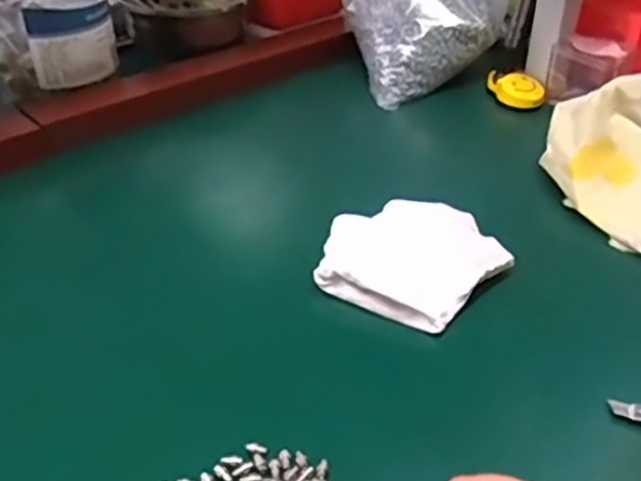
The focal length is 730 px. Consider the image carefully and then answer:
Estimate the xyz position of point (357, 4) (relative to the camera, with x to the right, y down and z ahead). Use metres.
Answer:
(0.036, -0.224, 0.695)

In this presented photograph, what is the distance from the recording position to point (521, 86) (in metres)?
0.642

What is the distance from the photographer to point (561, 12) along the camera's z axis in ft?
2.023

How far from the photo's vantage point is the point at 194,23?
26.99 inches

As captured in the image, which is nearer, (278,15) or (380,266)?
(380,266)

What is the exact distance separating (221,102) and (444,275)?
0.334 meters

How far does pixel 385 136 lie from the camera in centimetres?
69.0

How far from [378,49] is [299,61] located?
7.6cm

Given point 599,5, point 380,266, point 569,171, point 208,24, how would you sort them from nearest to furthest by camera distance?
point 380,266 → point 569,171 → point 599,5 → point 208,24

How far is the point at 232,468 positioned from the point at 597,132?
14.04 inches

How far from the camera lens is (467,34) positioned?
2.107 feet

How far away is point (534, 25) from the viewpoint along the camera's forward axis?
2.144 feet

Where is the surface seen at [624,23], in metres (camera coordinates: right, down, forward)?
(0.267, -0.191, 0.617)

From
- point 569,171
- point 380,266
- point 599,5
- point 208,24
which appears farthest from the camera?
point 208,24

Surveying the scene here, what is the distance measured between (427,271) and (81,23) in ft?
1.159

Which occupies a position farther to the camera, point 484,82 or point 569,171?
point 484,82

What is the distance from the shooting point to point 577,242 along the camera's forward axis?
1.614 ft

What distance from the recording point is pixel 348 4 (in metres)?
0.701

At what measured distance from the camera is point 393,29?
655 mm

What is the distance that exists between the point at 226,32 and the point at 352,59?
0.118 meters

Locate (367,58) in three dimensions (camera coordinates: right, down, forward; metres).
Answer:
(0.045, -0.169, 0.678)

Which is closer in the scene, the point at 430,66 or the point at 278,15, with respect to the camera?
the point at 430,66

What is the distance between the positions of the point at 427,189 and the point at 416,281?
10.77 inches
